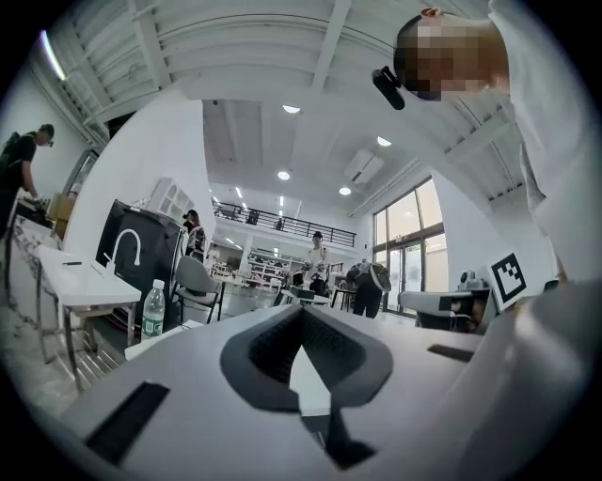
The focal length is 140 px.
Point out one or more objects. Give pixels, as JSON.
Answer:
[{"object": "bottle", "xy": [152, 309]}]

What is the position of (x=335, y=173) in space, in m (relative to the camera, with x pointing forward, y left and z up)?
(5.275, -1.359, 2.605)

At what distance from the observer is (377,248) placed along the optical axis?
5.523 meters

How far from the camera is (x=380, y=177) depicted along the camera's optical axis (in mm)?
4803

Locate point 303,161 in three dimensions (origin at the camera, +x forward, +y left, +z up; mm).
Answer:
(5141, -87, 3036)

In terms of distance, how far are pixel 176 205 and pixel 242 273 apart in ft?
12.517

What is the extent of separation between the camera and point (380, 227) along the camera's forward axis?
5.658 metres

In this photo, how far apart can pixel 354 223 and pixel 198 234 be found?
6.387 m

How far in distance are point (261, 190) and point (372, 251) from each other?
5.805 m

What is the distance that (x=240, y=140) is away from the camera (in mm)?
4587

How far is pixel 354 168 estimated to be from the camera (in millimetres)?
4738

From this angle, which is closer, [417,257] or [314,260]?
[314,260]

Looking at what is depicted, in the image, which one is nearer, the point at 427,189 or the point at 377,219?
the point at 427,189

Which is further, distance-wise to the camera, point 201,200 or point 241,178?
point 241,178

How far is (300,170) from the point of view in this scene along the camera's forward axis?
5.529m

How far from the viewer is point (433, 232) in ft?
10.490

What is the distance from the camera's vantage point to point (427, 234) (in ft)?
11.080

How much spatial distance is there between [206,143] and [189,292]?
619.3 cm
